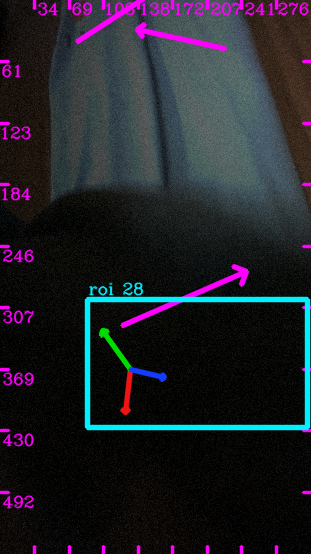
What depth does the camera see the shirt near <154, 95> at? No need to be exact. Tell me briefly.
Maybe 187 mm.
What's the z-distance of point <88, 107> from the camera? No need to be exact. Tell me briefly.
244 mm.
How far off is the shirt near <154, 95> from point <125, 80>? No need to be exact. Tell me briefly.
46 mm
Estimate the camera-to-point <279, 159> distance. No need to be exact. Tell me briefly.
Estimated at 124 mm.
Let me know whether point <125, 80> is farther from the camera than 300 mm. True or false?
false
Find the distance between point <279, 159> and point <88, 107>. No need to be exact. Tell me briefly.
Approximately 191 mm.
